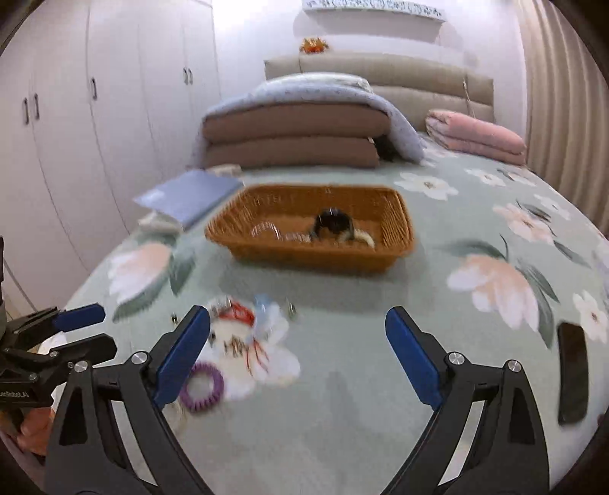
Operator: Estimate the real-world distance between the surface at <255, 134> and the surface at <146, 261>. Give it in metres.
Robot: 0.548 m.
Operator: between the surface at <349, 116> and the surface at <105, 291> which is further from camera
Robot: The surface at <349, 116>.
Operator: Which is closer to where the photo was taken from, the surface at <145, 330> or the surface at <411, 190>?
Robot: The surface at <145, 330>.
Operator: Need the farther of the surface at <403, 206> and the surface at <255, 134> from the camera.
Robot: The surface at <255, 134>.
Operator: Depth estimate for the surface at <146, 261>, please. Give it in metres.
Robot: 0.382 m.
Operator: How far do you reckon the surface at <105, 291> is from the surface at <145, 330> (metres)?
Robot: 0.160 m.
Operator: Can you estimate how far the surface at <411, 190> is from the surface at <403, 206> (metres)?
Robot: 0.270 m.
